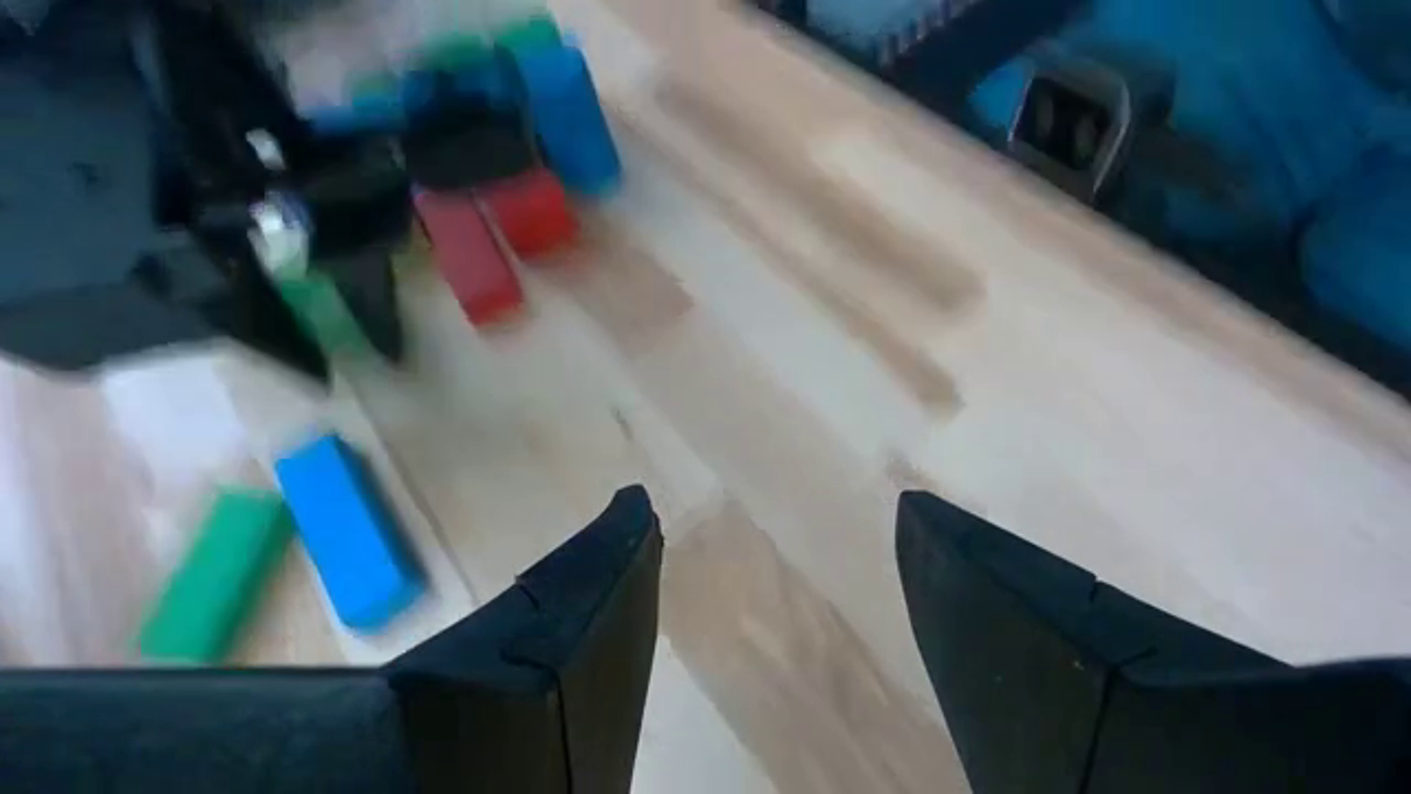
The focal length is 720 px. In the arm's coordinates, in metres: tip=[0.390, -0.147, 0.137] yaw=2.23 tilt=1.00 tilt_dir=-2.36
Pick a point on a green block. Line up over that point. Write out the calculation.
Green block: at (208, 598)
Spot straight below the gripper: (828, 719)
Offset right in the picture ≈ -0.199 m
Offset up in the picture ≈ 0.038 m
Picture right, in the arm's axes = (cos(yaw), sin(yaw)) = (cos(2.23), sin(2.23)) = (-0.612, 0.790)
Picture up, in the arm's axes = (-sin(yaw), cos(yaw)) = (-0.790, -0.612)
Move = offset right * picture right + offset up * picture up = -0.199 * (-0.612, 0.790) + 0.038 * (-0.790, -0.612) = (0.092, -0.180) m
New position = tip + move = (0.390, -0.147) + (0.092, -0.180) = (0.482, -0.327) m
Length of the move = sqrt(0.092^2 + (-0.180)^2) = 0.202 m
Lined up before moving (within 0.02 m)? 0.202 >= 0.02, so no
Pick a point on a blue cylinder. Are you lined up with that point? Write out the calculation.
Blue cylinder: at (556, 80)
Spot straight below the gripper: (828, 719)
Offset right in the picture ≈ -0.081 m
Offset up in the picture ≈ 0.224 m
Picture right, in the arm's axes = (cos(yaw), sin(yaw)) = (cos(2.23), sin(2.23)) = (-0.612, 0.790)
Picture up, in the arm's axes = (-sin(yaw), cos(yaw)) = (-0.790, -0.612)
Move = offset right * picture right + offset up * picture up = -0.081 * (-0.612, 0.790) + 0.224 * (-0.790, -0.612) = (-0.127, -0.201) m
New position = tip + move = (0.390, -0.147) + (-0.127, -0.201) = (0.263, -0.348) m
Length of the move = sqrt((-0.127)^2 + (-0.201)^2) = 0.238 m
Lined up (within 0.02 m)? 0.238 >= 0.02, so no
